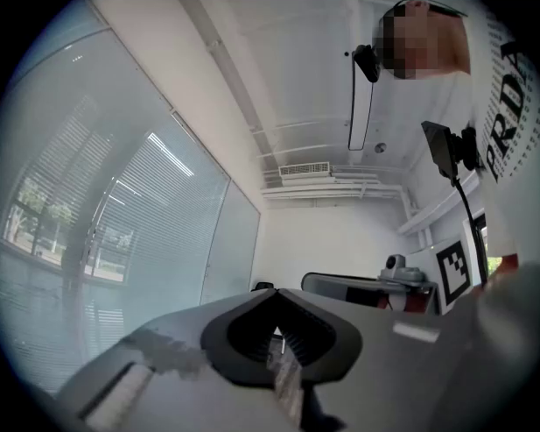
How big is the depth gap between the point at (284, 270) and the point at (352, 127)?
1.18 meters.
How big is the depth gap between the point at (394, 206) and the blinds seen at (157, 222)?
1.60 meters.
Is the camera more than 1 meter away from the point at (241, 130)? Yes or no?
Yes.
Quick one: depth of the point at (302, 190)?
2.84 meters.
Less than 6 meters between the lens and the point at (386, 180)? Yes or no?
Yes.
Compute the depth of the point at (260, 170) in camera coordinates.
3.03 meters.
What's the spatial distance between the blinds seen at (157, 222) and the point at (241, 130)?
2.15 meters.
